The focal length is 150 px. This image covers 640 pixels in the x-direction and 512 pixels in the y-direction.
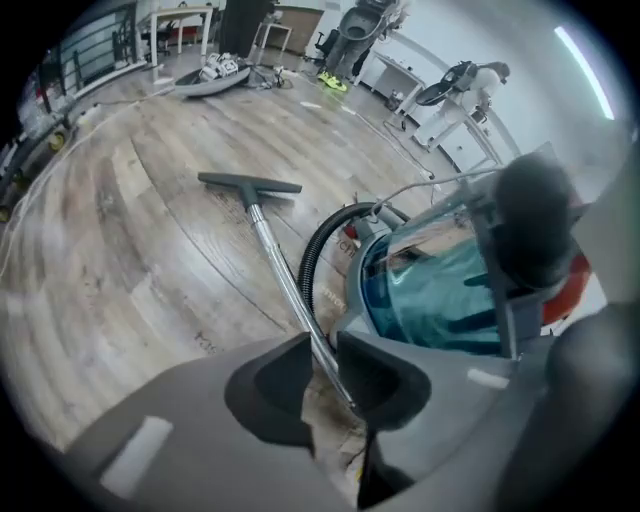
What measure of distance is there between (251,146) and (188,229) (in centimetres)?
36.0

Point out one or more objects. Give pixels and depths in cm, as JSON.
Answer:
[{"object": "wand", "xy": [274, 261], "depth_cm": 28.3}]

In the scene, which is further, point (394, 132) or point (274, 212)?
point (394, 132)

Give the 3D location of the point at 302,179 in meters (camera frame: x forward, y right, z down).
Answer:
(0.471, -0.068, -0.263)

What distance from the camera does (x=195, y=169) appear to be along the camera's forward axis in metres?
0.330

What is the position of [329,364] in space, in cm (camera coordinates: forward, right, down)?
(26.6, 1.3, 21.2)

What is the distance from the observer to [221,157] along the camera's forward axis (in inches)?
14.80

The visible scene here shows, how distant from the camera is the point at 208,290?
279mm

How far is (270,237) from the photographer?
0.294 metres

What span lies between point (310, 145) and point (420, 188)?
761 millimetres

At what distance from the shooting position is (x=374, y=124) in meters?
1.008

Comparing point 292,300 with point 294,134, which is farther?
point 294,134

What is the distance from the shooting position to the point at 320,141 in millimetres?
589

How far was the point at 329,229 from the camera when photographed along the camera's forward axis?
0.398m

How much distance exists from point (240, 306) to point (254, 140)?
562mm

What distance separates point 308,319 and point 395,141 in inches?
59.38

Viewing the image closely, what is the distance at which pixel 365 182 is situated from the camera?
604 millimetres
